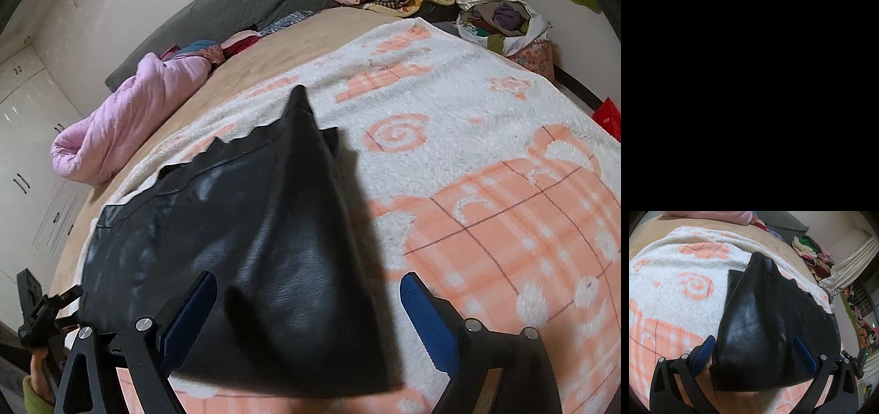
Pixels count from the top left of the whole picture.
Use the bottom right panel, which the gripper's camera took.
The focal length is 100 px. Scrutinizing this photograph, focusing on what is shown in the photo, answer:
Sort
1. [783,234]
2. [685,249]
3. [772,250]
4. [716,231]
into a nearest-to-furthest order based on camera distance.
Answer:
1. [685,249]
2. [716,231]
3. [772,250]
4. [783,234]

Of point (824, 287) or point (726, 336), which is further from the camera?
point (824, 287)

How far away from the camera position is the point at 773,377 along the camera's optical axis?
9.5 cm

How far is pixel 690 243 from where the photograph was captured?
0.16 metres

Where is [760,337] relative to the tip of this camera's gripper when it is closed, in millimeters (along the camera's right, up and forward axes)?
(7, 4, -24)

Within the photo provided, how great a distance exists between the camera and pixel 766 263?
0.18 m

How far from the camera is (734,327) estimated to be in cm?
10.5

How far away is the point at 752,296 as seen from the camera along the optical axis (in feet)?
0.40

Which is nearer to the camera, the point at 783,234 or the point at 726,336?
the point at 726,336

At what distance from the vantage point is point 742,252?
26.2 centimetres

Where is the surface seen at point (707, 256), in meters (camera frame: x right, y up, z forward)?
(-0.107, 0.125, 0.177)

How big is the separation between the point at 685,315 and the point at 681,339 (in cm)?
3.3

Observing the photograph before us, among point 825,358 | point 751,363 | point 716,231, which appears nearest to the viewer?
point 825,358

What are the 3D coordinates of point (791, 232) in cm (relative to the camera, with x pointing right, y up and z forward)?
(69.8, 145.7, 125.0)

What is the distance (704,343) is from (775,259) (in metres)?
0.39

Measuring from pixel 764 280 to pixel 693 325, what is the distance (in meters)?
0.13

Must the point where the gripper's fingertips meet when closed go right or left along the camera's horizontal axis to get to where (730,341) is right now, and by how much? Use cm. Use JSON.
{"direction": "left", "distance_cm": 2.5}

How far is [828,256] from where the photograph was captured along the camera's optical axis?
110.0 centimetres

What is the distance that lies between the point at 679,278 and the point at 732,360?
0.15m

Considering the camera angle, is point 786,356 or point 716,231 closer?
point 786,356

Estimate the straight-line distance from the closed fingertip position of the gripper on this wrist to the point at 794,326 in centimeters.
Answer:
7.8

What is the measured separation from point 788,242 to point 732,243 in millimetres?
1750

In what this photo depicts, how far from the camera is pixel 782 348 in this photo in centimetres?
11.6

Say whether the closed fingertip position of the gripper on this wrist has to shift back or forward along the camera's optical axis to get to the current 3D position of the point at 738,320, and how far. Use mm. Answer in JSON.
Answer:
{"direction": "back", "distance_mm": 22}

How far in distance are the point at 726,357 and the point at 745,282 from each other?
0.10 meters

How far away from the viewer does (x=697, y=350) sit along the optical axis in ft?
0.24

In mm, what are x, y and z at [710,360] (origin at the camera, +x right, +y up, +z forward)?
(-53, -60, 96)
